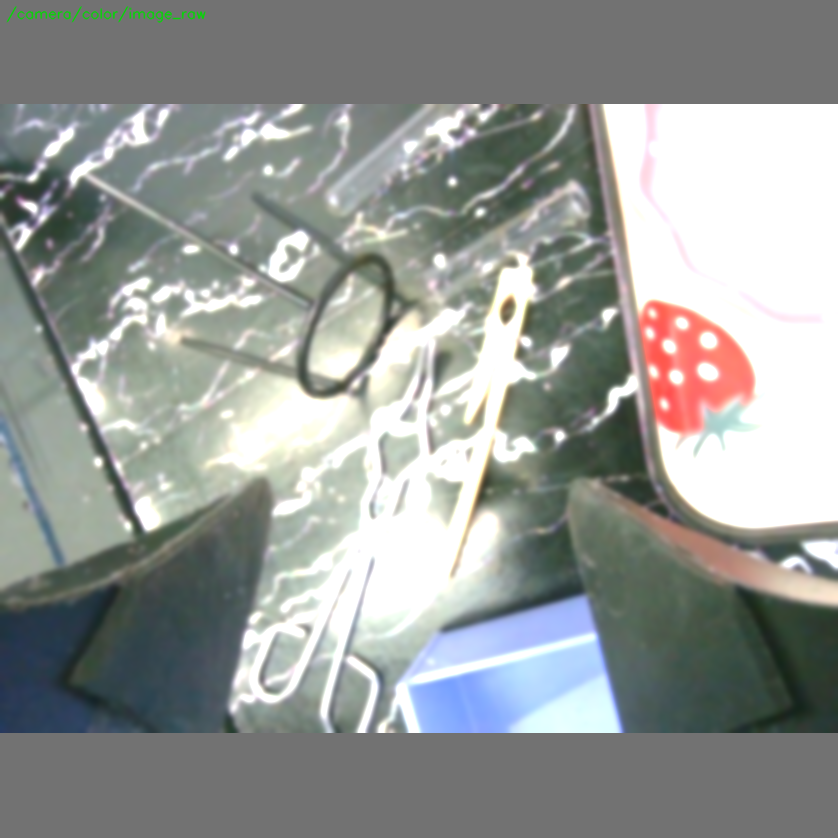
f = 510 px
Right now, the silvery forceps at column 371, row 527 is 6.3 inches from the gripper tips.
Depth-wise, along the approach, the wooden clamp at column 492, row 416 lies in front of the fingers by 4.0 inches.
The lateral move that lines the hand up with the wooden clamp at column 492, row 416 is 1.6 inches right.
